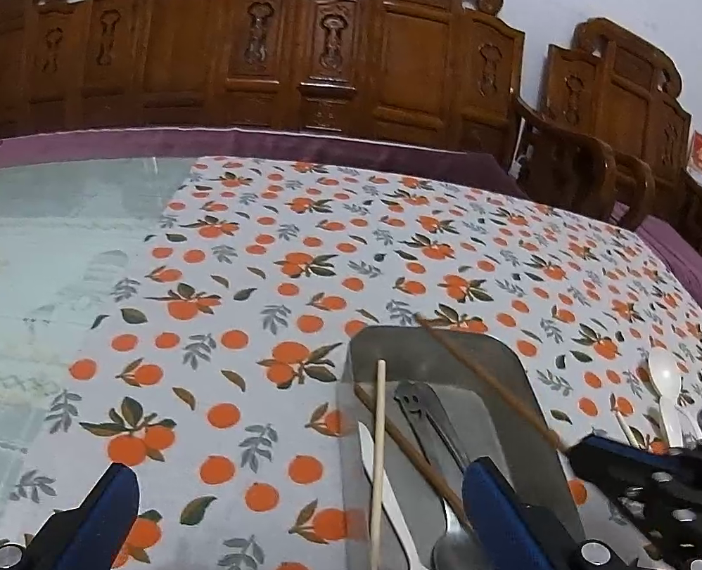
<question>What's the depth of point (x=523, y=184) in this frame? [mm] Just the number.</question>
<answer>1136</answer>
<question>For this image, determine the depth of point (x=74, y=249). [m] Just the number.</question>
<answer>0.405</answer>
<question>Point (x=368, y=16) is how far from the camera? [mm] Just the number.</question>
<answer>1134</answer>
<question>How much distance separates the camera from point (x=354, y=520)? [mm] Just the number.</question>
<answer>207</answer>
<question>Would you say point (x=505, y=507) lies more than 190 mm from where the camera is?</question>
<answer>No</answer>
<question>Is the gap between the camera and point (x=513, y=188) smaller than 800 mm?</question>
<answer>No</answer>
